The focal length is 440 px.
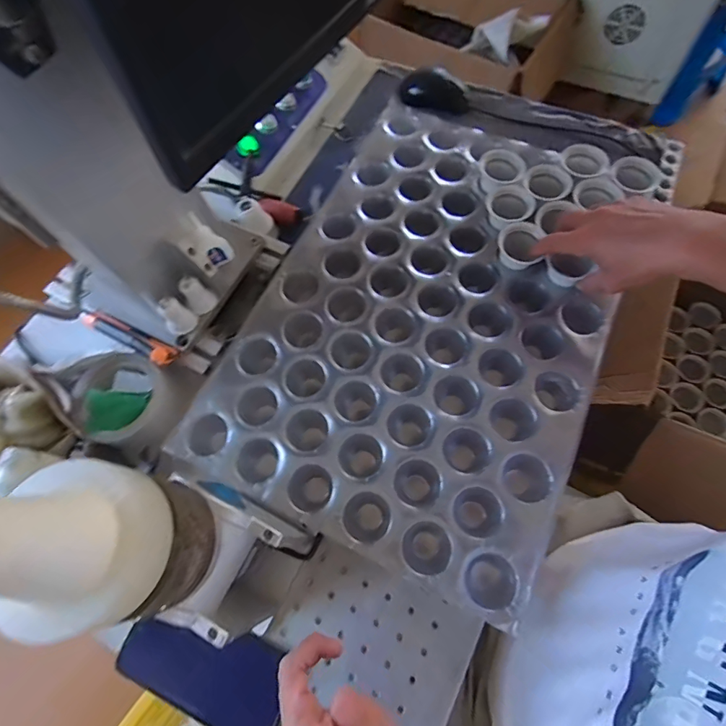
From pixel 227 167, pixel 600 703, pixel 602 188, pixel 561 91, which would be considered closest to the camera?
pixel 600 703

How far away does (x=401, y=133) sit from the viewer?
0.61 meters

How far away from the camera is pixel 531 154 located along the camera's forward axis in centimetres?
58.9

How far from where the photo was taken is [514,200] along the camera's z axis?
1.717 feet

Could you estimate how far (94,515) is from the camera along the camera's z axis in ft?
0.65

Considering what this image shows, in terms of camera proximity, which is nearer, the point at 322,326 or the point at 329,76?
the point at 322,326

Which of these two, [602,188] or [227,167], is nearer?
[602,188]

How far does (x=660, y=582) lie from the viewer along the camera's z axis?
306 mm

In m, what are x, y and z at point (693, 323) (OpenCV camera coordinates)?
(0.669, -0.079, 0.881)

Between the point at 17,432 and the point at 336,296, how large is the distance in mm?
366

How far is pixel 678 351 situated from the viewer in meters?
0.84

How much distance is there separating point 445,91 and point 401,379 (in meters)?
0.48

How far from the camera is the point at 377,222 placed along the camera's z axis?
1.764ft

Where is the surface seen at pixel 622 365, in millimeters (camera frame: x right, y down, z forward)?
(384, 4, 645)

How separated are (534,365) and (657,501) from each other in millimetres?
454

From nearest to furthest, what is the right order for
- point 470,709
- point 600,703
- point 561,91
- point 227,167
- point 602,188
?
point 600,703
point 470,709
point 602,188
point 227,167
point 561,91

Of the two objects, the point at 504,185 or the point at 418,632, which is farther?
the point at 504,185

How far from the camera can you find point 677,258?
14.50 inches

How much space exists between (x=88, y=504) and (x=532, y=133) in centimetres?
73.5

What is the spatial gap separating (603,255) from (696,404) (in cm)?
60.2

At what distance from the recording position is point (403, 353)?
469 mm

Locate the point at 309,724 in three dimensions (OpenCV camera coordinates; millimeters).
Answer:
(-35, 241, 291)

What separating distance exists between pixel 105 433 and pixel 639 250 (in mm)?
536
